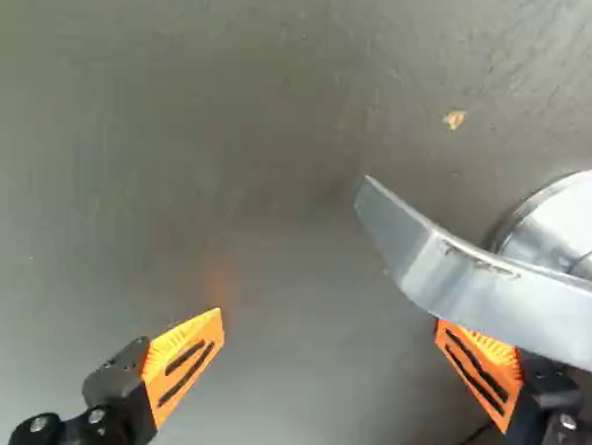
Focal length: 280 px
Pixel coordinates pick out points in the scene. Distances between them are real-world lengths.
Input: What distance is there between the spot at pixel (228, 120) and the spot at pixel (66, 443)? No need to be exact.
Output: 141 millimeters
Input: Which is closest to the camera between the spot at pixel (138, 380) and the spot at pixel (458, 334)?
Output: the spot at pixel (138, 380)
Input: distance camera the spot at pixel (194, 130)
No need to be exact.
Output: 143 millimeters
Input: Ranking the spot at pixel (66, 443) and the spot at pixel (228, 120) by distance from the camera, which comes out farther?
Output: the spot at pixel (228, 120)
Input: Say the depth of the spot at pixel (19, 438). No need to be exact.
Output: 97 millimeters
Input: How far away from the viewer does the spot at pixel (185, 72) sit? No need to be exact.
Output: 135 millimeters
